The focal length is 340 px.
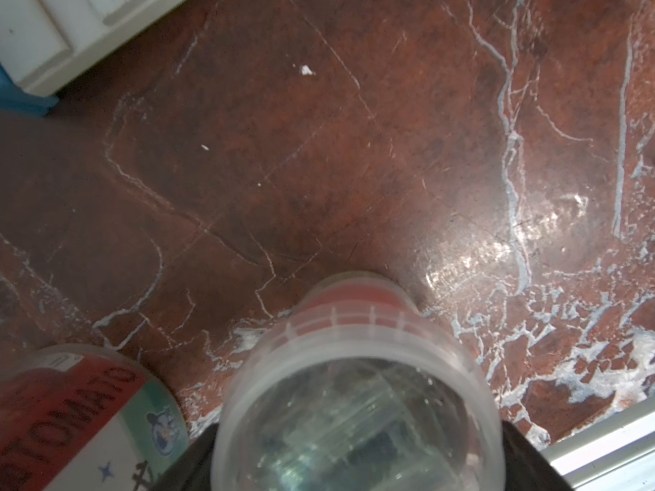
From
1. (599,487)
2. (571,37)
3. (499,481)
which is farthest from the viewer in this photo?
(599,487)

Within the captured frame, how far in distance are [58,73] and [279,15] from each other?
0.230 ft

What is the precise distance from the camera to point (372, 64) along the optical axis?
0.118 m

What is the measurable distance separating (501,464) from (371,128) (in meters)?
0.102

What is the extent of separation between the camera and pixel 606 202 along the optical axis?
0.121 meters

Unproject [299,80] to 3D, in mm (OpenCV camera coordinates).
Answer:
(-9, -54, 121)

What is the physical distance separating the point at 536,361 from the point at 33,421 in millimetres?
179

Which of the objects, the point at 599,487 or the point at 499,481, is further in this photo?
the point at 599,487

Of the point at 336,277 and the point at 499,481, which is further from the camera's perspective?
the point at 336,277

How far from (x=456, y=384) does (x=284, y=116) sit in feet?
0.323

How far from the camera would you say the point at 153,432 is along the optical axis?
0.135m

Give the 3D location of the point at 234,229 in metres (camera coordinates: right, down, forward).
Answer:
(-0.035, -0.006, 0.134)

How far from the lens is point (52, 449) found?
0.107 meters

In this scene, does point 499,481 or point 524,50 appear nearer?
point 499,481

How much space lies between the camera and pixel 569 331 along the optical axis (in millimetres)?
132

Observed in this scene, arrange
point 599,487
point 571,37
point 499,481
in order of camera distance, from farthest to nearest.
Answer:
point 599,487
point 571,37
point 499,481

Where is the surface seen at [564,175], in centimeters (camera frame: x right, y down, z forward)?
(8.9, -2.5, 12.0)

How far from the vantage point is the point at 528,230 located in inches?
4.93

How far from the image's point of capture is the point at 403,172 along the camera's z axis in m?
0.124

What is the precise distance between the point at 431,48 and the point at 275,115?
58mm

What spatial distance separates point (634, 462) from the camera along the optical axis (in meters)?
0.143

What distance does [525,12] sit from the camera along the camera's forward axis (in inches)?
4.34
